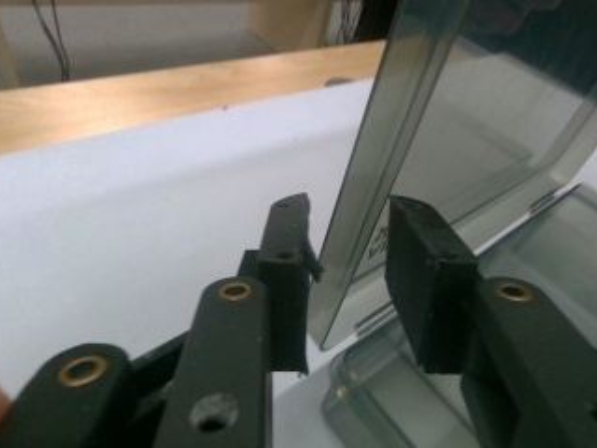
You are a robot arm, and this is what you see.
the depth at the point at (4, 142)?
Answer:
10.0 in.
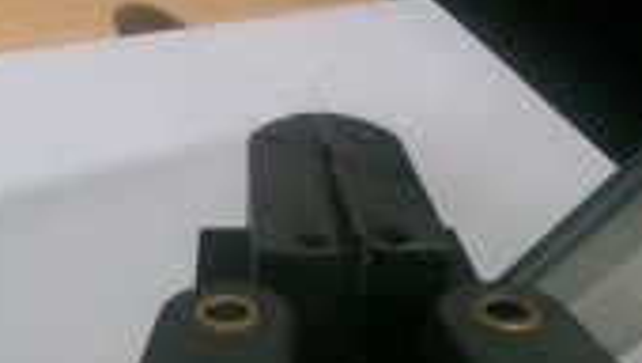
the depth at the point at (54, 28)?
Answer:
14.2 in.
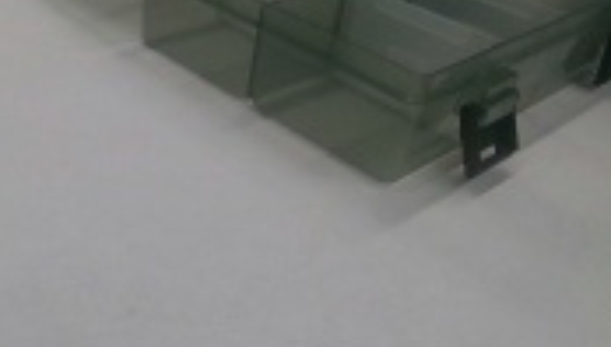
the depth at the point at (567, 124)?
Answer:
12.7 in.
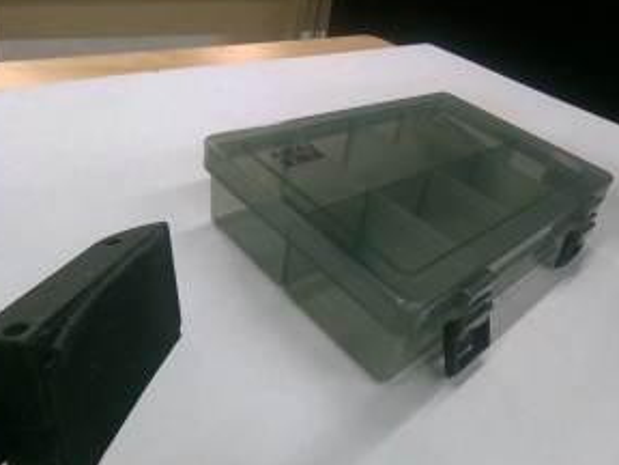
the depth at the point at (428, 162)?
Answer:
9.8 in.
